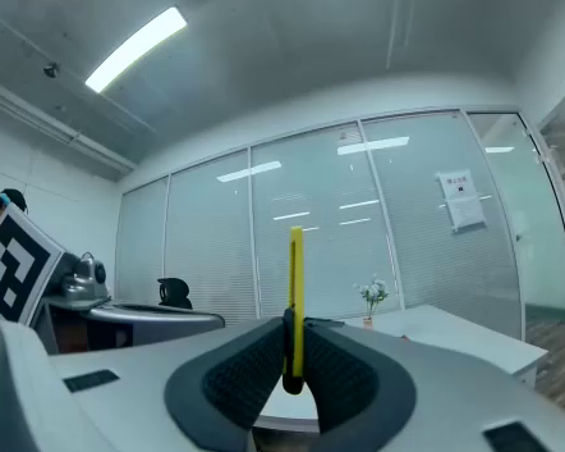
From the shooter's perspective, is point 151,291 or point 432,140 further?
point 151,291

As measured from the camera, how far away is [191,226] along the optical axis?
1.939 metres

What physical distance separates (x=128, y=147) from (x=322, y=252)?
12.133 ft

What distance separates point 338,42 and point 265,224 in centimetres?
231.5

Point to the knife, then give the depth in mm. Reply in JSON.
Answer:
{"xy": [294, 295], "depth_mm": 120}

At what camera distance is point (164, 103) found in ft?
7.874

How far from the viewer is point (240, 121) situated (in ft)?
6.729

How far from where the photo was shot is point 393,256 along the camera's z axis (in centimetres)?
130.7

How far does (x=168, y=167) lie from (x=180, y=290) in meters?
1.730

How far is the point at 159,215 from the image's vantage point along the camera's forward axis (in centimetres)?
214.3

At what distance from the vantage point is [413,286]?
122.8cm

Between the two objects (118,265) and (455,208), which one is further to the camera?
(118,265)

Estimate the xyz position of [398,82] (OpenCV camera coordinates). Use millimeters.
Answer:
(1244, -1556, 1583)

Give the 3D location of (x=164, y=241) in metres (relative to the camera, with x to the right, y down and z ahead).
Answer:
(-1.356, 0.181, 2.026)

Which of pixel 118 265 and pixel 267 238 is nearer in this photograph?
pixel 267 238

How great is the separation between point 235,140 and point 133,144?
2.273m

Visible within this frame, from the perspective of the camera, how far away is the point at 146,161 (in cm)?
248.8

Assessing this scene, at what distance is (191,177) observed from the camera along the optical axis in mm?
2097
